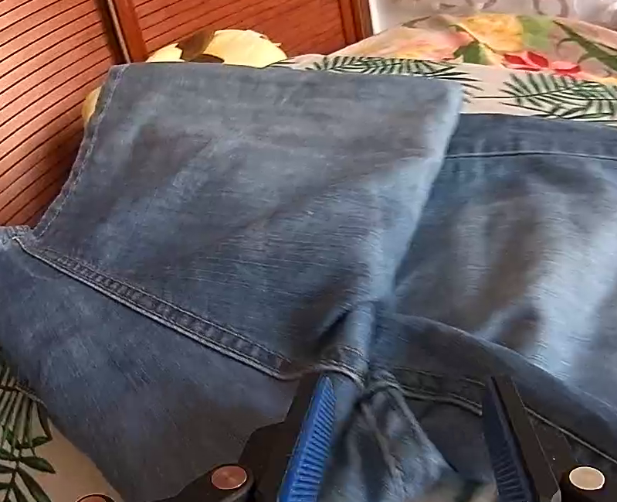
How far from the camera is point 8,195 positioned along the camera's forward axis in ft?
2.322

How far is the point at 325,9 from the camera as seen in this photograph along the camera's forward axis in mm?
1241

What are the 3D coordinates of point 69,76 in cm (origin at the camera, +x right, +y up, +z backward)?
(-41.4, 29.0, -74.1)

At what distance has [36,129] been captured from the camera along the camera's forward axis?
0.720m

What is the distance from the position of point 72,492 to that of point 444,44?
4.029ft

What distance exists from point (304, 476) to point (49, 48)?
32.95 inches

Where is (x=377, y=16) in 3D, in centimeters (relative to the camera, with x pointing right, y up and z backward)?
(29.7, 115.1, -225.9)

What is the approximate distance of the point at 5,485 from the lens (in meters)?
0.197

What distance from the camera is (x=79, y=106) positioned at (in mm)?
773

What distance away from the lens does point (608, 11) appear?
155.0cm

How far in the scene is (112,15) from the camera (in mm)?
759

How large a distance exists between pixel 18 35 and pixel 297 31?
0.726m

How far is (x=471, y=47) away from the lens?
3.710ft

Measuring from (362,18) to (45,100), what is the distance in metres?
0.990

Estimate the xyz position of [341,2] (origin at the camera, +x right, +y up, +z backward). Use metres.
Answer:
(0.066, 0.693, -1.284)

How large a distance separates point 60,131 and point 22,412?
65.5 centimetres

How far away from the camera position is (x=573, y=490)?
0.066 metres
